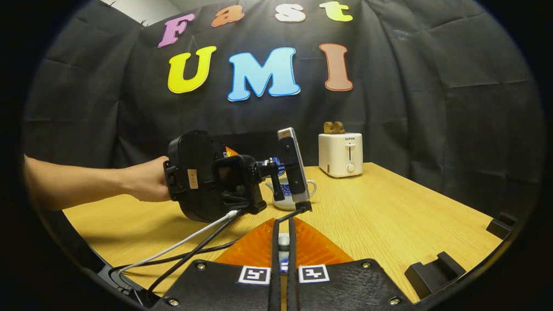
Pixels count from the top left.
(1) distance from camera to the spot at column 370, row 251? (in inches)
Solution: 7 inches
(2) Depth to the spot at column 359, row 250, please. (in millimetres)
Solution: 190 millimetres
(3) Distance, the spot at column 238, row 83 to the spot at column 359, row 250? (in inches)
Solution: 33 inches
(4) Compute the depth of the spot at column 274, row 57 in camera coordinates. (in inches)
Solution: 29 inches
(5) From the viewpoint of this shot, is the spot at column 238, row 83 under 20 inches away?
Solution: Nope
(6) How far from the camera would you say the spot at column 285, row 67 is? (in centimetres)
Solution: 74 centimetres
